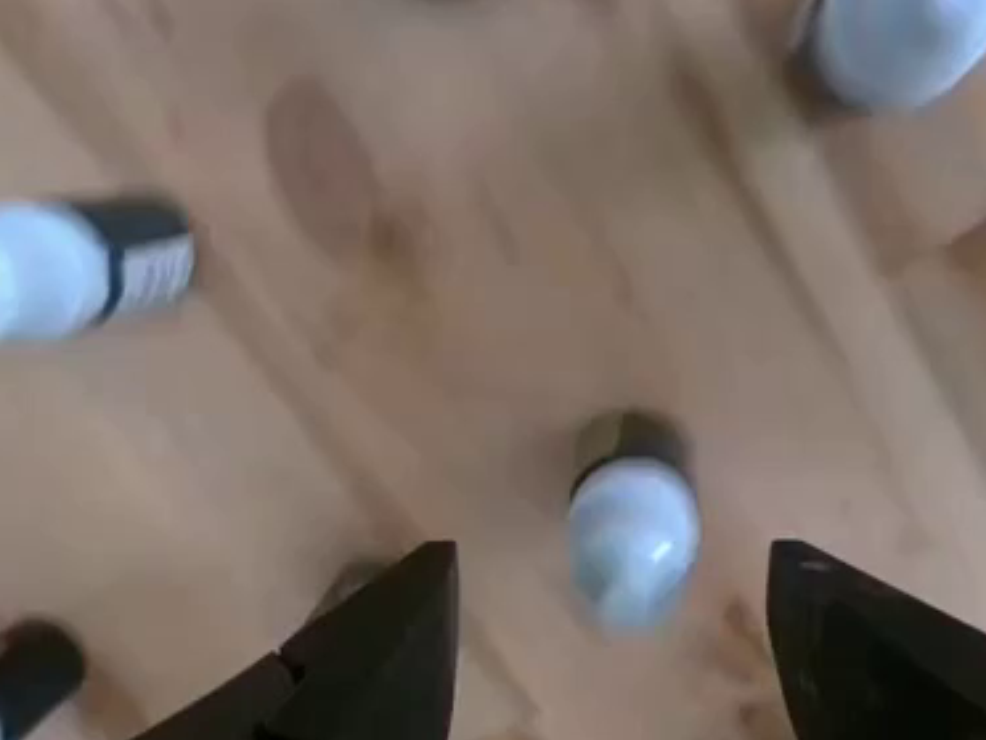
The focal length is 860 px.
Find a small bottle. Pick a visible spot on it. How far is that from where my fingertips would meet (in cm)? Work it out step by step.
Where the fingertips would meet: at (623, 573), depth: about 10.9 cm
Small bottle: at (54, 266), depth: about 11.2 cm
Forward = object depth - fingertip depth = 11.2 - 10.9 = 0.3 cm
Right of the fingertips: about -7.4 cm
Down from the fingertips: about -4.0 cm
Distance = sqrt(forward^2 + right^2 + down^2) = sqrt(0.3^2 + (-7.4)^2 + (-4.0)^2) = 8.4 cm
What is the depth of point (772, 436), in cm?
14.0
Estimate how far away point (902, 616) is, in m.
0.08
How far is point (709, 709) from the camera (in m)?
0.16
